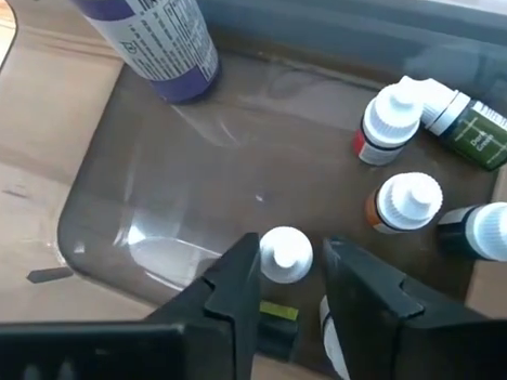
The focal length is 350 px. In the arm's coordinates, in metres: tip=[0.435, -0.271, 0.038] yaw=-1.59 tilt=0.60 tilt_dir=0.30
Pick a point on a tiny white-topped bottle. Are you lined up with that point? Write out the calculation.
Tiny white-topped bottle: at (497, 232)
Going straight down, the gripper lands at: (294, 246)
Error right in the image ~ 0.058 m
Error up in the image ~ 0.003 m
Image right, in the arm's axes = (cos(yaw), sin(yaw)) = (cos(-1.59), sin(-1.59)) = (-0.019, -1.000)
Image up, in the arm's axes = (-sin(yaw), cos(yaw)) = (1.000, -0.019)
Move = error right * image right + error up * image up = 0.058 * (-0.019, -1.000) + 0.003 * (1.000, -0.019) = (0.002, -0.058) m
Target = tip + move = (0.435, -0.271) + (0.002, -0.058) = (0.437, -0.329) m
Length of the move = sqrt(0.002**2 + (-0.058)**2) = 0.058 m
Lined up (within 0.02 m)? 0.058 >= 0.02, so no
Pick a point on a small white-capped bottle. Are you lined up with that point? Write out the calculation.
Small white-capped bottle: at (403, 206)
Going straight down, the gripper lands at: (294, 246)
Error right in the image ~ 0.032 m
Error up in the image ~ 0.011 m
Image right, in the arm's axes = (cos(yaw), sin(yaw)) = (cos(-1.59), sin(-1.59)) = (-0.019, -1.000)
Image up, in the arm's axes = (-sin(yaw), cos(yaw)) = (1.000, -0.019)
Move = error right * image right + error up * image up = 0.032 * (-0.019, -1.000) + 0.011 * (1.000, -0.019) = (0.010, -0.032) m
Target = tip + move = (0.435, -0.271) + (0.010, -0.032) = (0.445, -0.303) m
Length of the move = sqrt(0.010**2 + (-0.032)**2) = 0.034 m
Lined up (within 0.02 m)? 0.034 >= 0.02, so no
